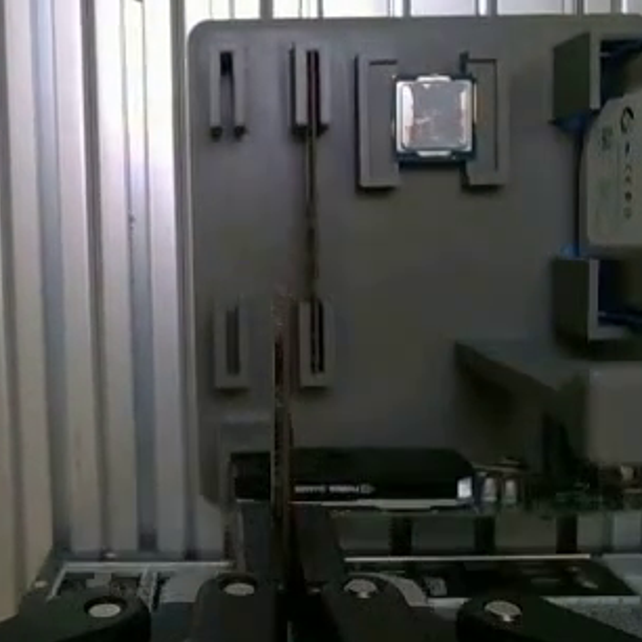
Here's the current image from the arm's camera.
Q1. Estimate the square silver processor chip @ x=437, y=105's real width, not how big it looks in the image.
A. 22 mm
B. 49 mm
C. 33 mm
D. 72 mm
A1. C. 33 mm

